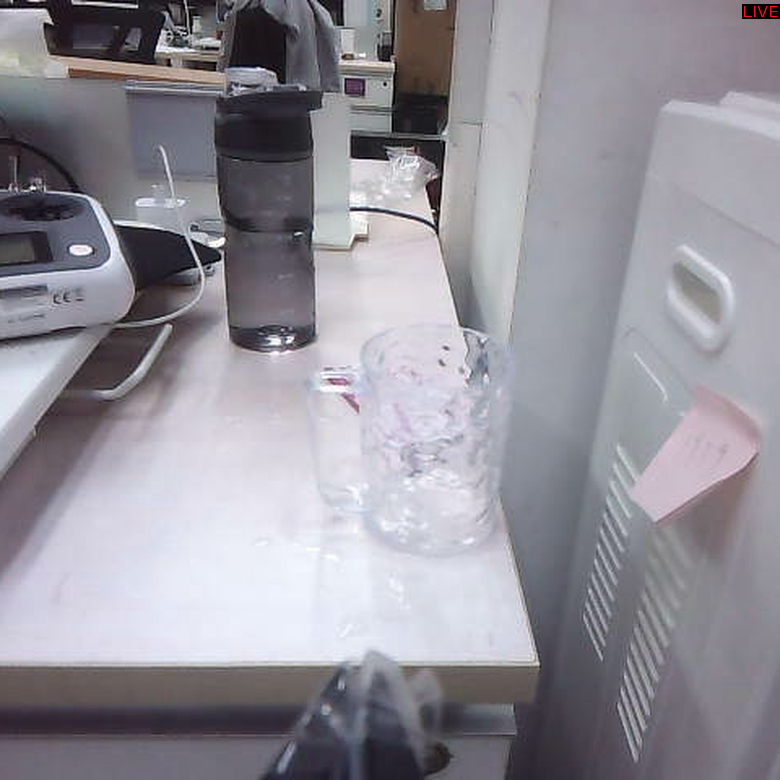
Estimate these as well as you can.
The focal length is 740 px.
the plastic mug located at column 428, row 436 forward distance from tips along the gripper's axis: 23 cm.
